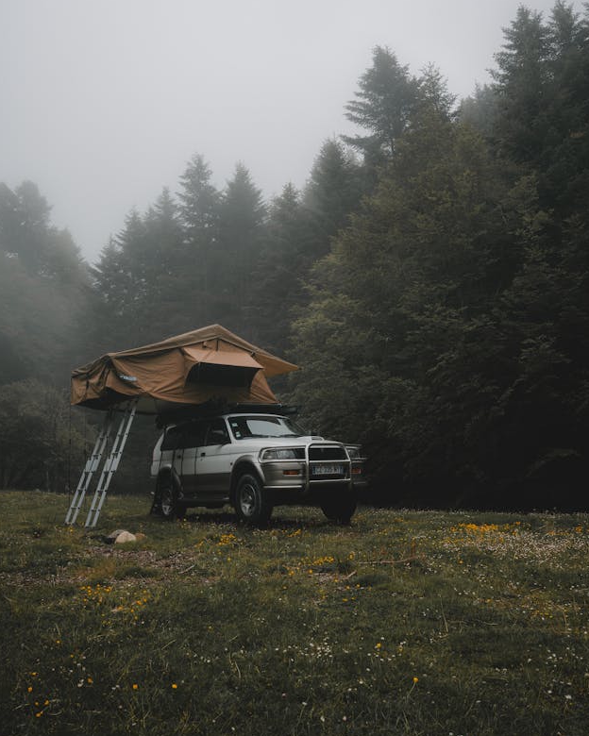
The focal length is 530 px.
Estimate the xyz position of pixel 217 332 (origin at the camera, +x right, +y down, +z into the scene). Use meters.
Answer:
(-1.76, -0.82, 12.15)

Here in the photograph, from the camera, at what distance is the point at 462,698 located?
3282 mm

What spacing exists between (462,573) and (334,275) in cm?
2003

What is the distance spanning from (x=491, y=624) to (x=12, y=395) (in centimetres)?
3168

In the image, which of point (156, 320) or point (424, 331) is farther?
point (156, 320)

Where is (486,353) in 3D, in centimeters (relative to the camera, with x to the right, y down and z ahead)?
(522, -41, 1455)

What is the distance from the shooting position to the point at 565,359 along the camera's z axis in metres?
13.2

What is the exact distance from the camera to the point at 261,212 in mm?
41143

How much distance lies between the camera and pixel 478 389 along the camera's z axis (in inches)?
579

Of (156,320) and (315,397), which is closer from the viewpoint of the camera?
(315,397)

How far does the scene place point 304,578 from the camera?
19.8ft

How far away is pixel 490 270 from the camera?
16634 mm

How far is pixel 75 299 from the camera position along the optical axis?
50.2 m

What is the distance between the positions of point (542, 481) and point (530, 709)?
1311 cm

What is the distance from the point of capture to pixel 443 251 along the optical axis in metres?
17.2

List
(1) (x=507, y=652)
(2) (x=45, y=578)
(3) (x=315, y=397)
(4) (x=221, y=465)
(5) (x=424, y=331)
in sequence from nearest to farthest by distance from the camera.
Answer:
(1) (x=507, y=652) → (2) (x=45, y=578) → (4) (x=221, y=465) → (5) (x=424, y=331) → (3) (x=315, y=397)

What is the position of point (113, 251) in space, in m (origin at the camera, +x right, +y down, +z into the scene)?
(-15.05, -9.73, 44.04)

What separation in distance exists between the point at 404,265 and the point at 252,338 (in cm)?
1712

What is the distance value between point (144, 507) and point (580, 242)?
48.4 feet

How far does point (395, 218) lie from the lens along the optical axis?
2018 cm

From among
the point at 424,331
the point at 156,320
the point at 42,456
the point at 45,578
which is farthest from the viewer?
the point at 156,320

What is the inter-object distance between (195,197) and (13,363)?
19443mm

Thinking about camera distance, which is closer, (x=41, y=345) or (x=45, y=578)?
(x=45, y=578)
